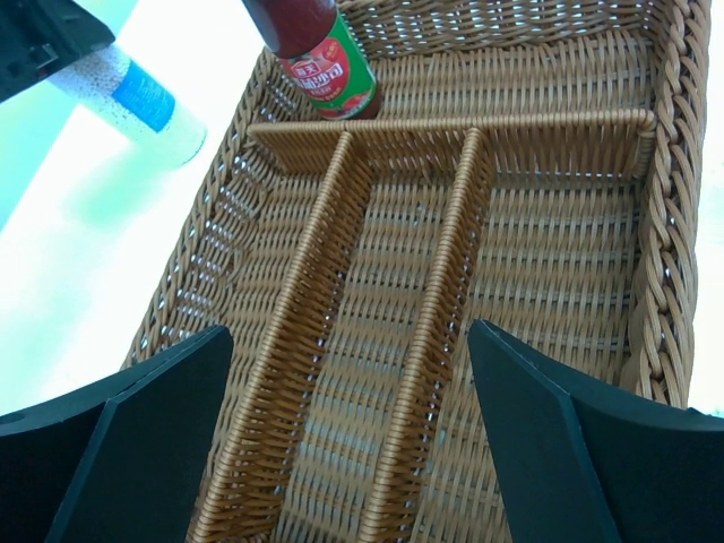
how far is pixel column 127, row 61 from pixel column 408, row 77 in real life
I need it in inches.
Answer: 9.2
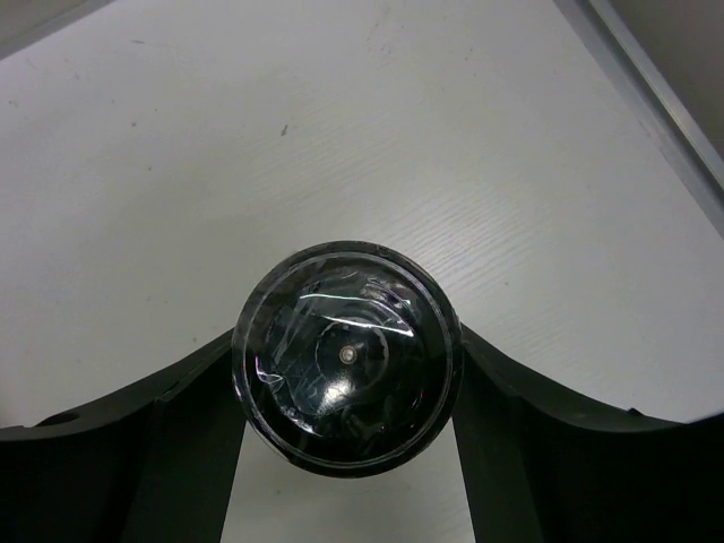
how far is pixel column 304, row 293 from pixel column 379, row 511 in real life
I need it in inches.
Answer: 6.8
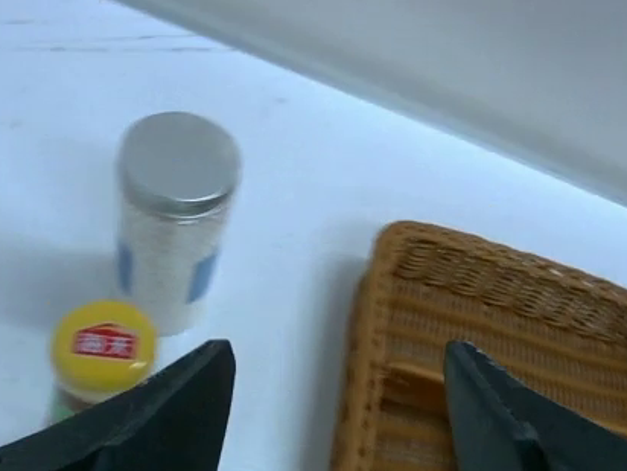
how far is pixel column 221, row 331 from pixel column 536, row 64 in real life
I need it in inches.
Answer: 15.2
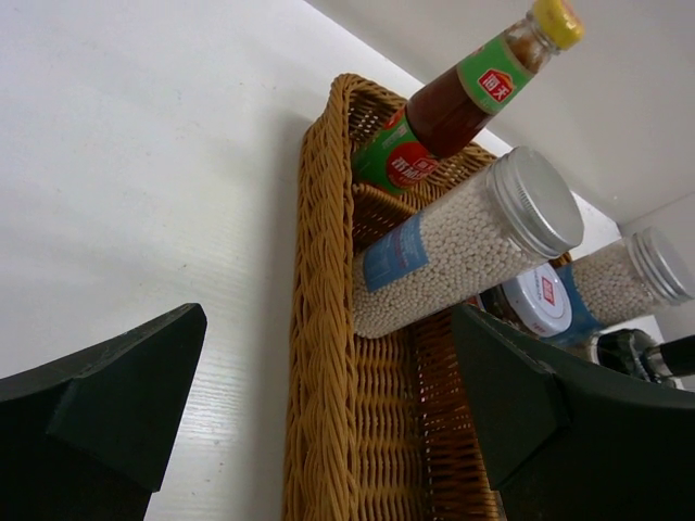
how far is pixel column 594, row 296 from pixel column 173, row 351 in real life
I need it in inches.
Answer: 12.0
